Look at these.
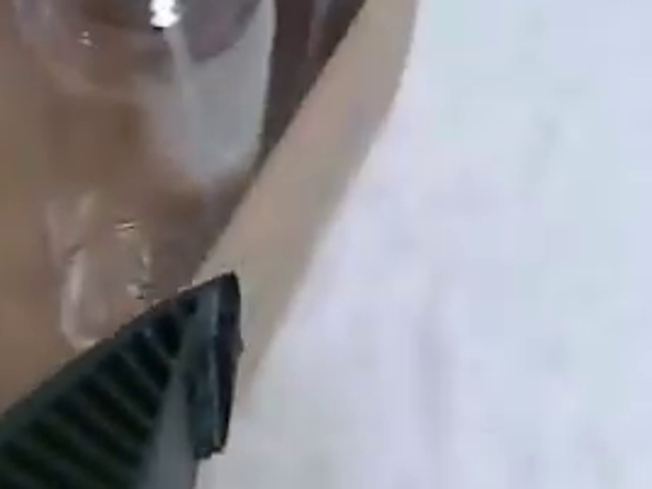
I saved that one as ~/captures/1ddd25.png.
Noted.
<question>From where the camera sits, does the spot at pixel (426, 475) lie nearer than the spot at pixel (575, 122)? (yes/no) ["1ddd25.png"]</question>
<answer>Yes.</answer>
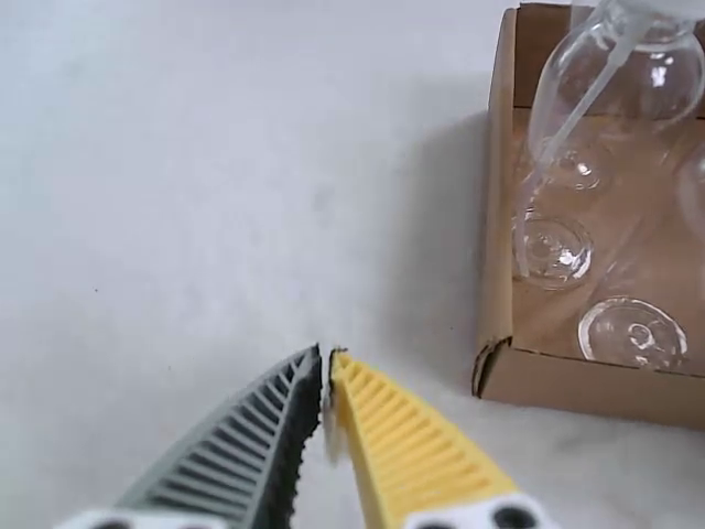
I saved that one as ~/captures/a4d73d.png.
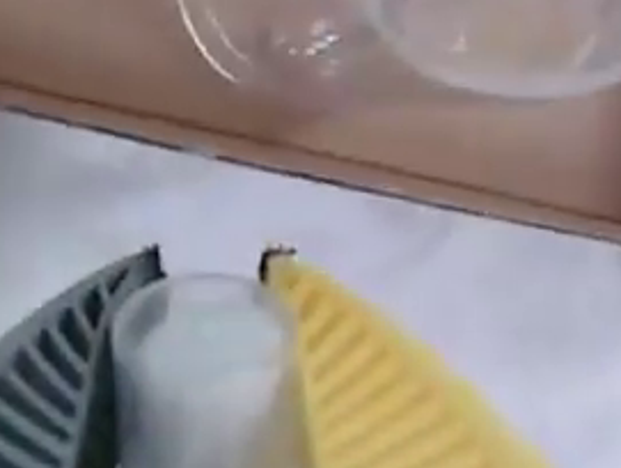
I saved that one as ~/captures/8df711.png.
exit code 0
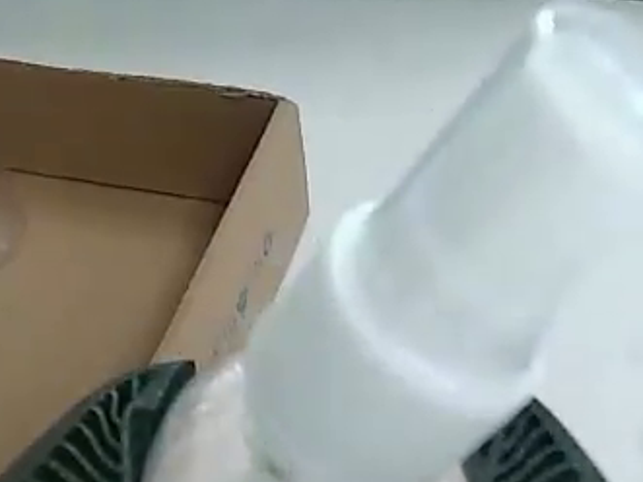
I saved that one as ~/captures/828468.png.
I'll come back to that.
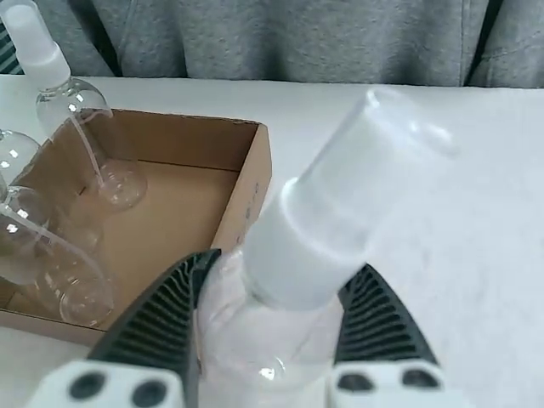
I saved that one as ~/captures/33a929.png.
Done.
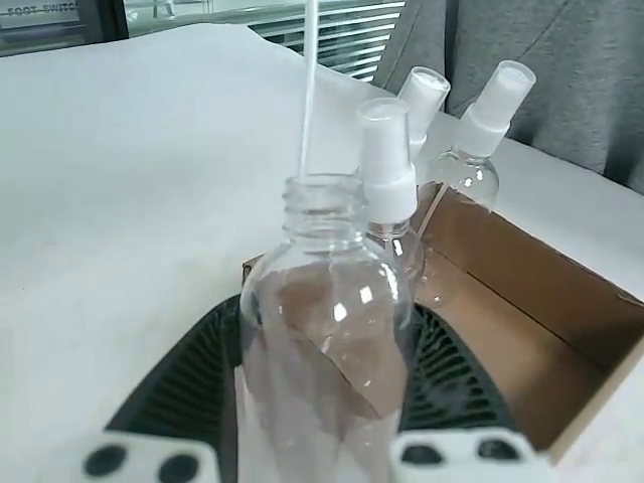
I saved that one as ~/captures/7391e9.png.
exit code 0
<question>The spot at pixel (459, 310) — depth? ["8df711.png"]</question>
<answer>18.6 centimetres.</answer>
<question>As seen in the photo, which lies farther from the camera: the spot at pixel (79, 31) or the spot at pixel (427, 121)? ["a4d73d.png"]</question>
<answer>The spot at pixel (79, 31).</answer>
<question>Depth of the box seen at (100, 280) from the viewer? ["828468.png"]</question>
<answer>31.2 centimetres.</answer>
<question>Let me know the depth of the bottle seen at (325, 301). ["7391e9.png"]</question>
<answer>11.0 centimetres.</answer>
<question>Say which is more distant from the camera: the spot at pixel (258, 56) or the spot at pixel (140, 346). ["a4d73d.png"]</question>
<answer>The spot at pixel (258, 56).</answer>
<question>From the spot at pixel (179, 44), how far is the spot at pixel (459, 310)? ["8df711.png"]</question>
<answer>6.8 centimetres.</answer>
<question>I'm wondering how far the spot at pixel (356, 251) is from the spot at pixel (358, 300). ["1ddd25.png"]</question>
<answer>1.5 centimetres.</answer>
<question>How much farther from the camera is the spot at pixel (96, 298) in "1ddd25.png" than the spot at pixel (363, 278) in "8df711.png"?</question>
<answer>7.7 centimetres.</answer>
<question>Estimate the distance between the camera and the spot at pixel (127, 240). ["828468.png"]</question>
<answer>32.3 centimetres.</answer>
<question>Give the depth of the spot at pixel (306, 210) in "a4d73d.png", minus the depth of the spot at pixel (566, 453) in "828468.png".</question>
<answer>12.1 centimetres.</answer>
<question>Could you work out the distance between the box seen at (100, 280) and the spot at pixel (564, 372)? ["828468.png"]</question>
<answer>16.2 centimetres.</answer>
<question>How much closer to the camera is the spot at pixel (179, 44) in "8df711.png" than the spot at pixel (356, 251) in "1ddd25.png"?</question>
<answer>11.6 centimetres.</answer>
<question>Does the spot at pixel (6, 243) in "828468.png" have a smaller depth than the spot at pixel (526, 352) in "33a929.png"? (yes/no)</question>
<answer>No.</answer>
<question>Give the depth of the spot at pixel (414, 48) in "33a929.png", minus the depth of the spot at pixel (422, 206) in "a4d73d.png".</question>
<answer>13.9 centimetres.</answer>
